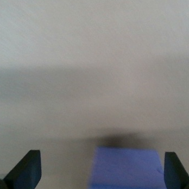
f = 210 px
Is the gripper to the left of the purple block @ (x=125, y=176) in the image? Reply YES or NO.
YES
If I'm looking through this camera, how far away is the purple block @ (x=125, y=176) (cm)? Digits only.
16
